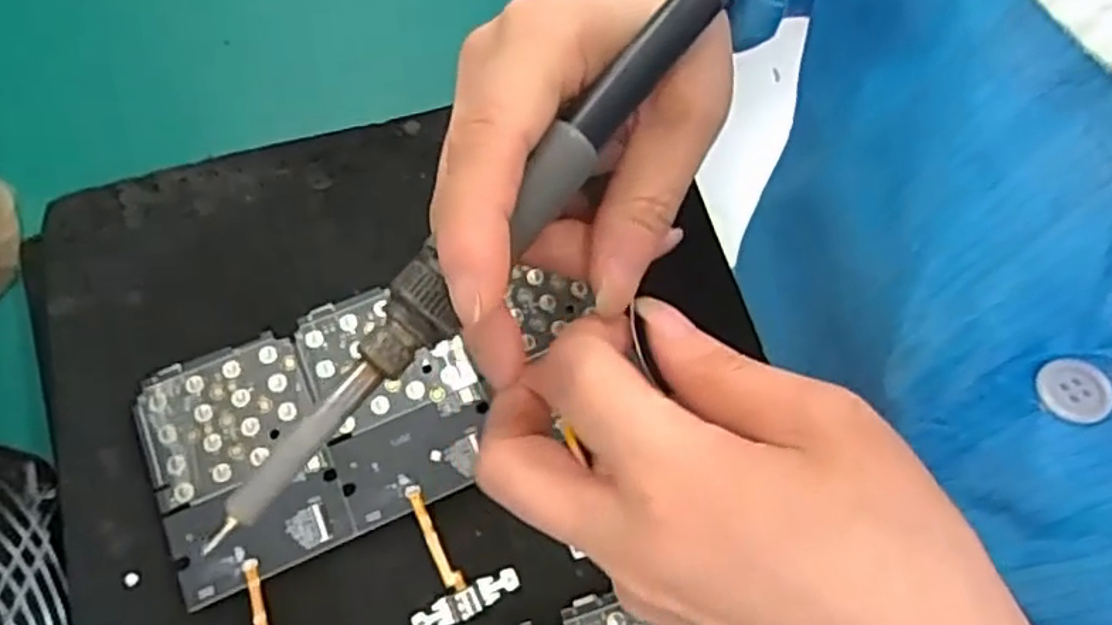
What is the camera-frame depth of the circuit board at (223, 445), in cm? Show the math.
Opposite edges: (201, 358), (273, 575)
Actual size parallel to the image plane ≈ 7.8 cm
Size in the image = √((273 − 201)² + (575 − 358)²) = 229 px
Focal length ≈ 810 px
Depth = focal length × actual size ÷ size in the image = 810 × 7.8 ÷ 229 = 27.6 cm
